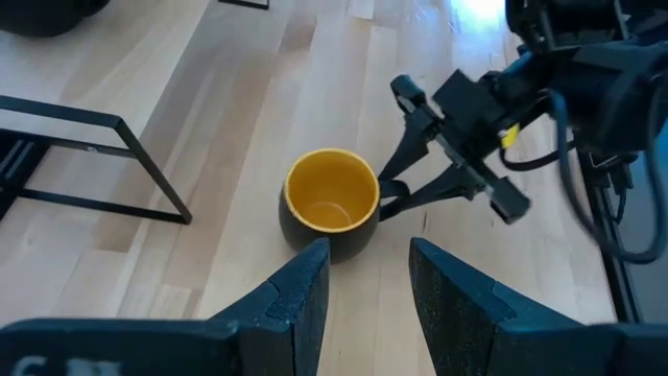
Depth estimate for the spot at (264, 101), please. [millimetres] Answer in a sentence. Its depth is about 484 mm.
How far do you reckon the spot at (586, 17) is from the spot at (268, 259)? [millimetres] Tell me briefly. ~356 mm
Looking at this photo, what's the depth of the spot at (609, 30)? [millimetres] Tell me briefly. 242 mm, roughly.
